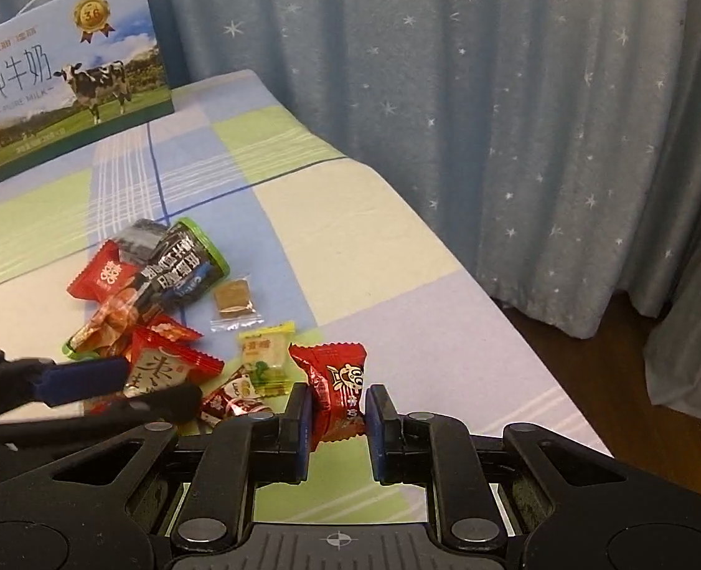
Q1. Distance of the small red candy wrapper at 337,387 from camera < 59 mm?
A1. No

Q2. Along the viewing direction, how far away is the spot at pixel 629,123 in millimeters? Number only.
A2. 778

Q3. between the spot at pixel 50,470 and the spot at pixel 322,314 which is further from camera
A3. spot at pixel 322,314

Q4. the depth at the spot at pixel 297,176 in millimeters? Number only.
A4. 393

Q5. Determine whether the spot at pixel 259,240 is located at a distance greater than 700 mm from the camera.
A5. No

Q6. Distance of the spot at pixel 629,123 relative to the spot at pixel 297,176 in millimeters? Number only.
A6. 756

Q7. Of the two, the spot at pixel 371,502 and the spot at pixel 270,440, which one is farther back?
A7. spot at pixel 371,502

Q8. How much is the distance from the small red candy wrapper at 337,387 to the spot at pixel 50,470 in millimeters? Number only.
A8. 93

